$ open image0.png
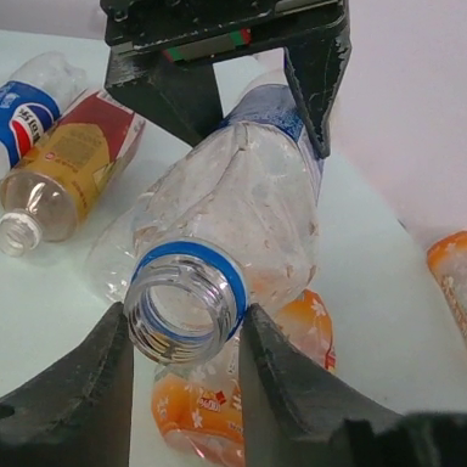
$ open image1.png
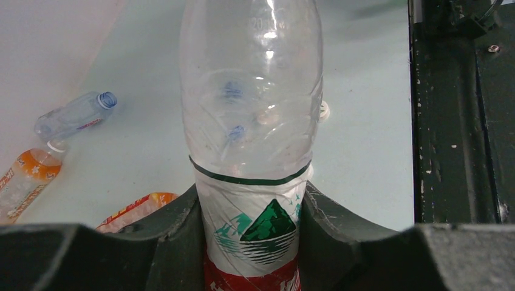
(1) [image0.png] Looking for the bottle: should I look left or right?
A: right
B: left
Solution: B
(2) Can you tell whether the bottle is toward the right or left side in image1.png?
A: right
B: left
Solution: B
